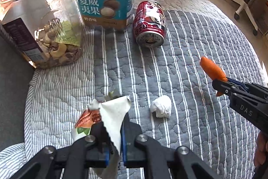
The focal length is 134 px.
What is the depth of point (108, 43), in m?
0.233
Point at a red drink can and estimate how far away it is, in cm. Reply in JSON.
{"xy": [149, 23], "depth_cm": 19.8}
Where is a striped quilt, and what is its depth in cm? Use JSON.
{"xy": [176, 64], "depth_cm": 22.5}
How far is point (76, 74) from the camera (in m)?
0.209
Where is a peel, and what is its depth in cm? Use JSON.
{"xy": [211, 69], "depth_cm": 17.8}
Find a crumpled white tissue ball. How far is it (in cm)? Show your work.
Location: (162, 109)
Edges: (161, 96), (161, 118)
Size in pixels = 118 − 96 = 22 px
Real size ≈ 3.1 cm
Distance from the camera = focal length × real size / size in pixels = 134 × 3.1 / 22 = 18.9 cm
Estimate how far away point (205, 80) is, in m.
0.217
